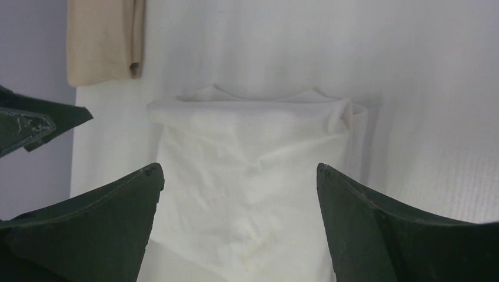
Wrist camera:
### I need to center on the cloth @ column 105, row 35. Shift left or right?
Pretty sure it's left.

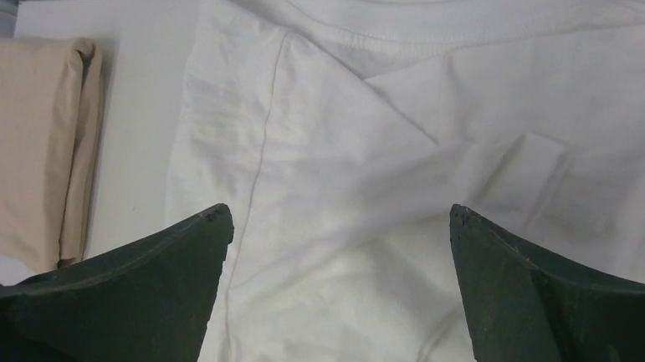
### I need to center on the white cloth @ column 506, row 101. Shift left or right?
Pretty sure it's right.

